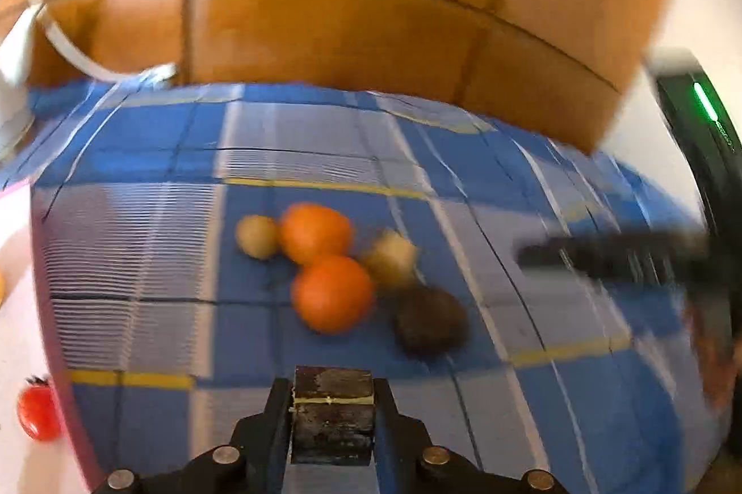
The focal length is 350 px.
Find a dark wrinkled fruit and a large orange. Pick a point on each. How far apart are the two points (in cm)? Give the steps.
Dark wrinkled fruit: at (430, 322), depth ≈ 17.9 cm
Large orange: at (332, 294), depth ≈ 16.5 cm
Gap across the image ≈ 5.4 cm
Depth gap = 17.9 - 16.5 = 1.4 cm
Straight-line distance = √(gap across the image² + depth gap²) = √(5.4² + 1.4²) = 5.6 cm
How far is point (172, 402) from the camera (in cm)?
14.6
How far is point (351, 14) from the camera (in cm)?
33.2
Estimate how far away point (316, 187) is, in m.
0.262
